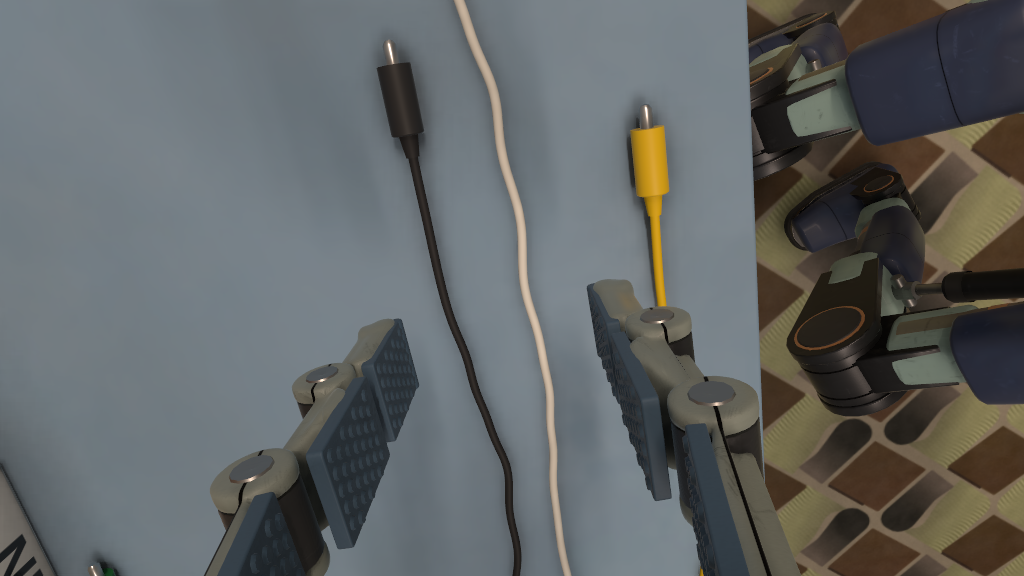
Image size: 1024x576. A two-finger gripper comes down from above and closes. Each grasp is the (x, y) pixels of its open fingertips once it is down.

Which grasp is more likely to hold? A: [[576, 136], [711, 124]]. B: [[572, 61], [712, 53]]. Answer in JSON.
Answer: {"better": "A", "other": "misses"}

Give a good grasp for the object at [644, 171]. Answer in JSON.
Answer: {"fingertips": [[610, 215], [691, 202]]}

